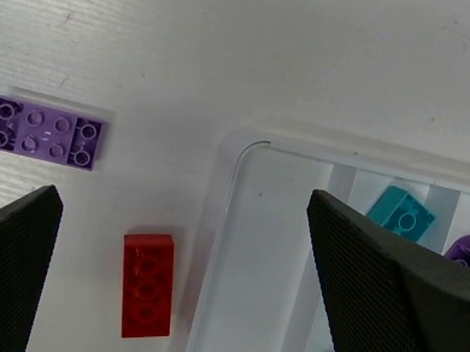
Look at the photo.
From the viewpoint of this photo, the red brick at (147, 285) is three hundred four millimetres away.
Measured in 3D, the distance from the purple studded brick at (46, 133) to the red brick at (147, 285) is one hundred sixteen millimetres.
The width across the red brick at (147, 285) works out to thirty-two millimetres.
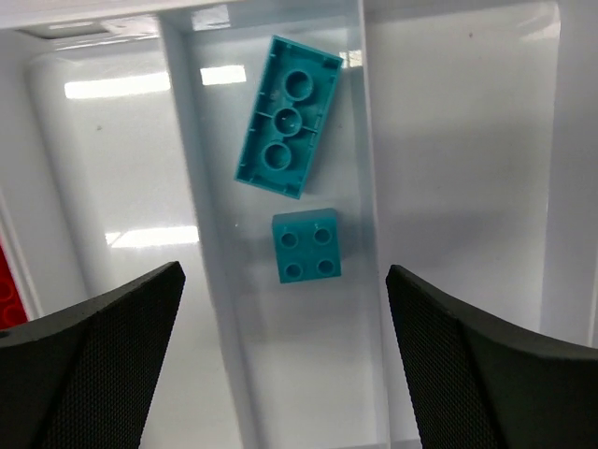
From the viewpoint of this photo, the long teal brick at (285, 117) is one hundred sixty-two millimetres away.
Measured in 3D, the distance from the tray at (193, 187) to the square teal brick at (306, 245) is sixty millimetres.
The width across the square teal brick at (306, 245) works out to thirty-one millimetres.
